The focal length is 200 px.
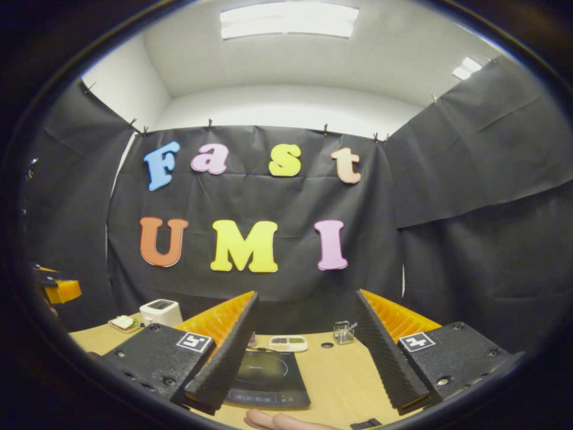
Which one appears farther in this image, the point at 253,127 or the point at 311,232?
the point at 253,127

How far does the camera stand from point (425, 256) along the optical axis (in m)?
0.708

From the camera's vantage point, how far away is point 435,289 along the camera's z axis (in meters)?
0.595

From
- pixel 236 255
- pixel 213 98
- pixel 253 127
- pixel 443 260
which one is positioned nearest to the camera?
pixel 443 260

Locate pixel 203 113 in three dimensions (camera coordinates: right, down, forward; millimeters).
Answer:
(-780, -1040, 1390)

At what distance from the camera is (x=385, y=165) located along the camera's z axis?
1.072m

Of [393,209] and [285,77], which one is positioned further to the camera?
[285,77]

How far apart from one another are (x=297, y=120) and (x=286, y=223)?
93.5 centimetres

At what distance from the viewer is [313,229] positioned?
954 mm

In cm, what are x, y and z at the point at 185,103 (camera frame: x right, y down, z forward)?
(-106.3, -127.3, 142.4)

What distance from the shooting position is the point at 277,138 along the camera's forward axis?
3.747ft

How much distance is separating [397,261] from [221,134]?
1335 millimetres

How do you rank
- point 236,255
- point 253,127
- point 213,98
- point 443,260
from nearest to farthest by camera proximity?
point 443,260 < point 236,255 < point 253,127 < point 213,98

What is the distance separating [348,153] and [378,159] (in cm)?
20.3

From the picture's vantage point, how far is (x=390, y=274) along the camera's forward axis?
2.765 ft

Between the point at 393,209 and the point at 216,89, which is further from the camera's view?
the point at 216,89

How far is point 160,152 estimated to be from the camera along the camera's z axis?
0.956m

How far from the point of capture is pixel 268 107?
142.4 centimetres

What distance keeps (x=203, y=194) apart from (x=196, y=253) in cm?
35.9

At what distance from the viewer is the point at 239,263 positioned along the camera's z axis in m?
0.899

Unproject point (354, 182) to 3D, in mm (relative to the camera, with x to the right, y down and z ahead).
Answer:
(380, -212, 1027)

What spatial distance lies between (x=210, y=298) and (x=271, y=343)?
0.434 m

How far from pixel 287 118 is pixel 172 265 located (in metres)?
1.371
